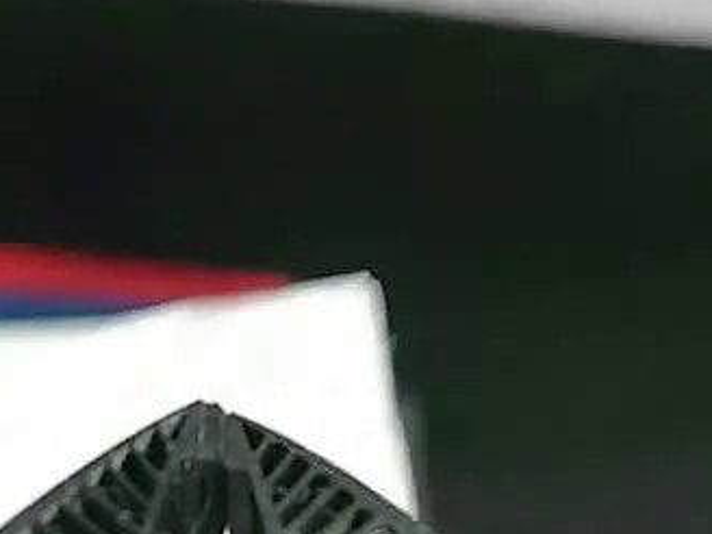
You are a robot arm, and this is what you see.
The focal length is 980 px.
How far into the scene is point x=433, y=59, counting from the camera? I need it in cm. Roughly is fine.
Depth: 36cm.
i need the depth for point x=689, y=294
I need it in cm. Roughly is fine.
Depth: 36cm.
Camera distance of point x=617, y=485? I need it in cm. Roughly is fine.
About 32cm from the camera.
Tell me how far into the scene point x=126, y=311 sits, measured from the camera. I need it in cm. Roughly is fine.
It's about 28cm away.
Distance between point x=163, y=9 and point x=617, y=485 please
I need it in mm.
213mm
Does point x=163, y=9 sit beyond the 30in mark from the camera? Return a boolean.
False
